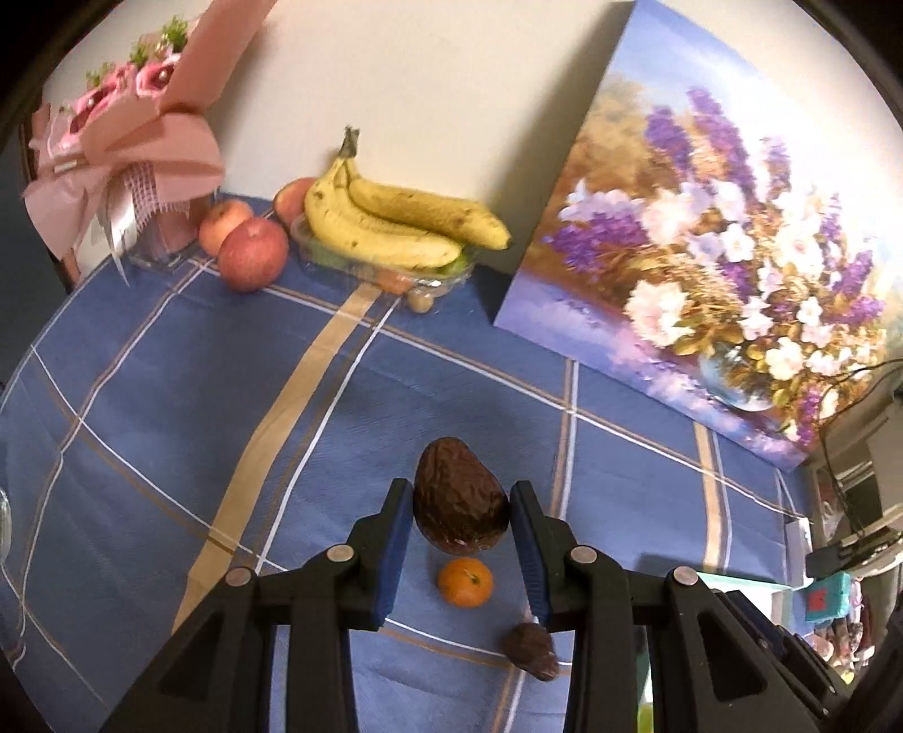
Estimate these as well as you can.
Which fits the blank to make this false, closer to or farther from: 'the red apple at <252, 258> is ___ the camera than the dark brown wrinkled avocado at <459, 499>'?
Options: closer to | farther from
closer to

When the red apple and the small orange at <465, 581> are slid together sideways, which edge of the small orange at <465, 581> makes contact, left or right?
Options: right | left
left

The red apple gets reached by a sideways scan starting at the image centre if the scan goes which way, left or right?
Options: right | left
left

If a grayscale depth render shows close things white and distant things black, which would be whiter, the dark brown wrinkled avocado or the small orange at <465, 581>?
Options: the dark brown wrinkled avocado | the small orange
the dark brown wrinkled avocado

Picture a shutter sliding up over the image from the bottom. Which gets covered first: the dark brown wrinkled avocado or the red apple?
Options: the red apple | the dark brown wrinkled avocado
the dark brown wrinkled avocado

